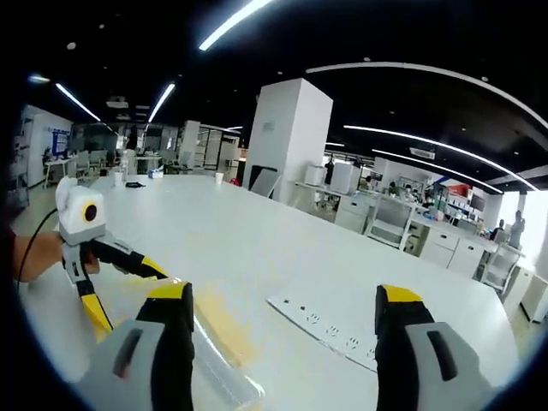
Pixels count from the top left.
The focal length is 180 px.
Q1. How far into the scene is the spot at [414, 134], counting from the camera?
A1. Approximately 3.69 metres

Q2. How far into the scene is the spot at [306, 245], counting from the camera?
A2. Approximately 0.58 metres

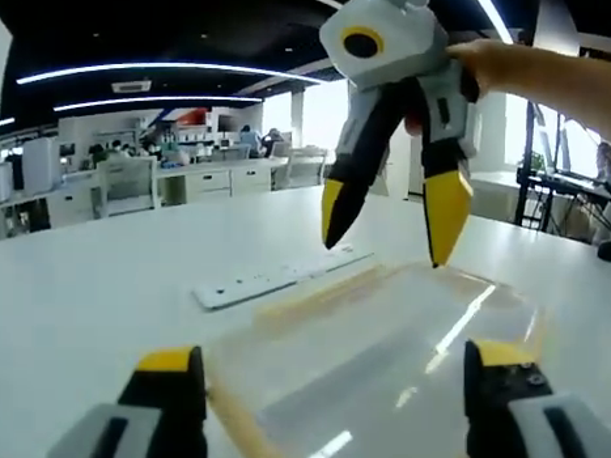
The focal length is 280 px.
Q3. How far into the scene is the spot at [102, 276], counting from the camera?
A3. Approximately 0.34 metres

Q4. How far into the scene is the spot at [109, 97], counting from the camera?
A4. Approximately 5.26 metres

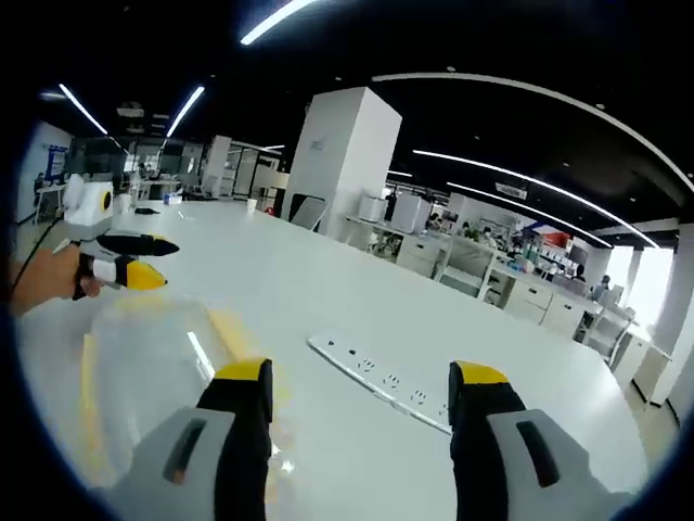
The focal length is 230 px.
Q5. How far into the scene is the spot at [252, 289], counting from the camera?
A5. Approximately 0.42 metres

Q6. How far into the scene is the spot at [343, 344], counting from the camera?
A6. Approximately 0.32 metres

